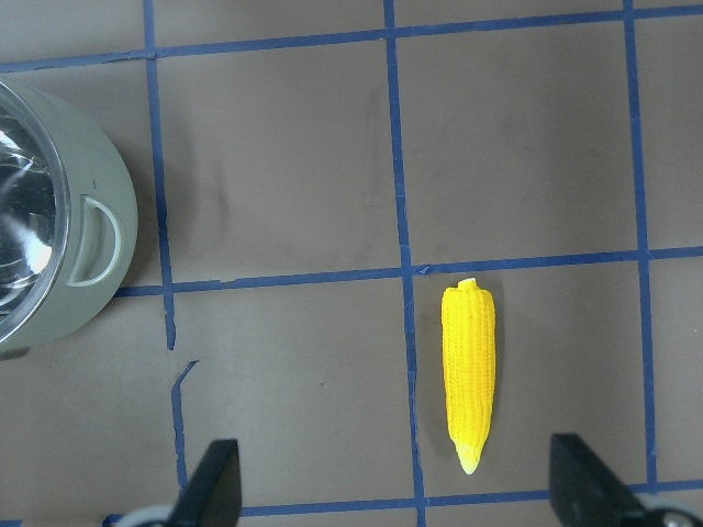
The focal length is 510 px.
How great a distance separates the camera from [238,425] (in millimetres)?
523

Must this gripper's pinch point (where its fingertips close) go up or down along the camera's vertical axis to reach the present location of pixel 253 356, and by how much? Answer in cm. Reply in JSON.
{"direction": "down", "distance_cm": 3.5}

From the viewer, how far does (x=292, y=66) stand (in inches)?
20.01

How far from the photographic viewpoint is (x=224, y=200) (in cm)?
51.5

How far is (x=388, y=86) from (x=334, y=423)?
344mm

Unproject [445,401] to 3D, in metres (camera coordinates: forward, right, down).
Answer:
(0.516, 0.094, 0.138)

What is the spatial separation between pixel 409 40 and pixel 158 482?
0.517m

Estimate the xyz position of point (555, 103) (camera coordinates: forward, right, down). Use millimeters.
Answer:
(503, 200, -160)

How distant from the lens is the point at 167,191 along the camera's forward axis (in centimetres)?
51.6

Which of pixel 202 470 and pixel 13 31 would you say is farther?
pixel 13 31

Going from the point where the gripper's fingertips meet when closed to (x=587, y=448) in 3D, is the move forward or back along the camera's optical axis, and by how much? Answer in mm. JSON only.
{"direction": "back", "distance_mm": 27}

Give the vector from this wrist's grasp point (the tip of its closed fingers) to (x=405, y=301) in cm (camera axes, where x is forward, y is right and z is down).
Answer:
(35.4, 4.1, -2.2)

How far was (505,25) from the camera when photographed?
501 mm

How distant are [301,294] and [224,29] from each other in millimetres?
277

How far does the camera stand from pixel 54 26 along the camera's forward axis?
0.513 metres

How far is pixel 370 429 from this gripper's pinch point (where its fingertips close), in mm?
376

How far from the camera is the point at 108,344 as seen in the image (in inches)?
20.61

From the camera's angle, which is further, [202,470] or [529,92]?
[529,92]

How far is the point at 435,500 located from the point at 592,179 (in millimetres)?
360

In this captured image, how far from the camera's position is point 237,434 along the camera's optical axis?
0.524 meters

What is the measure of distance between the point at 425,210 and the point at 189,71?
27.5 centimetres

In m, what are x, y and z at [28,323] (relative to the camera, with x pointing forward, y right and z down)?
(0.393, -0.251, 0.045)

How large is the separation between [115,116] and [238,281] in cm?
20.8

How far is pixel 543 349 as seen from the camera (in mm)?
513
